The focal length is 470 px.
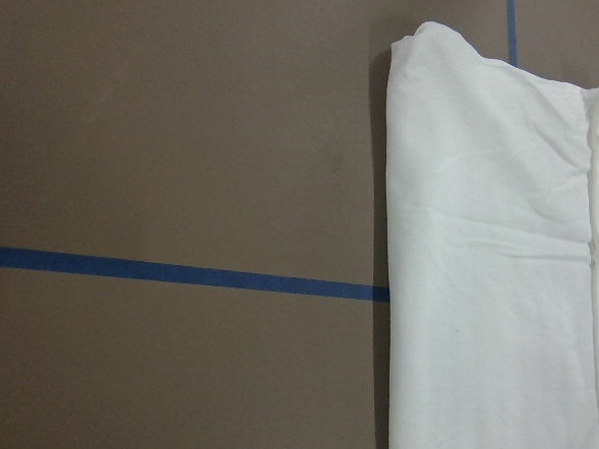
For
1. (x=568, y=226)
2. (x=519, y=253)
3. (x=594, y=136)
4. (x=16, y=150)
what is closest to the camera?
(x=16, y=150)

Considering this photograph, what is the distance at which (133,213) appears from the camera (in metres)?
0.260

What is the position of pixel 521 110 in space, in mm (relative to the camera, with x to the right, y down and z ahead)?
(188, -97, 402)

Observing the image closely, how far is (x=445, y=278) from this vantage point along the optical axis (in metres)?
0.337

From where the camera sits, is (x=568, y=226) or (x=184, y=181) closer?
(x=184, y=181)

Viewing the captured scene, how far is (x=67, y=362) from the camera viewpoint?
235 millimetres

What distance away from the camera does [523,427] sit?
34.9 centimetres

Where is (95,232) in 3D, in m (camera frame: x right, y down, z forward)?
(-0.109, 0.004, 0.250)

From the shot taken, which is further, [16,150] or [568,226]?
[568,226]

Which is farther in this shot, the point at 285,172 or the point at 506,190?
the point at 506,190

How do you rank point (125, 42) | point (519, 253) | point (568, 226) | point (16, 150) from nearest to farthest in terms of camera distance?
point (16, 150)
point (125, 42)
point (519, 253)
point (568, 226)

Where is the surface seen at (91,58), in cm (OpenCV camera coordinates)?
(-11.8, -9.4, 26.5)

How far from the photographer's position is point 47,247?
0.240 m

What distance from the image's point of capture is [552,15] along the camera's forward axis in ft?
1.493

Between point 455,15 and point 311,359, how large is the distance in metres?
0.306

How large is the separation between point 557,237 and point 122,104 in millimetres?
354

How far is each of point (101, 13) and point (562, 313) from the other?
40.1 centimetres

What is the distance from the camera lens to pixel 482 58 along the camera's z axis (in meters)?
0.394

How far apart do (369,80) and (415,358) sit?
0.198 meters

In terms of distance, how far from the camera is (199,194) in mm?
278

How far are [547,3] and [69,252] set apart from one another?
47.4 cm

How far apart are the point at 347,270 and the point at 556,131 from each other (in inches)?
9.85

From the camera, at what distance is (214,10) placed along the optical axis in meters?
0.303
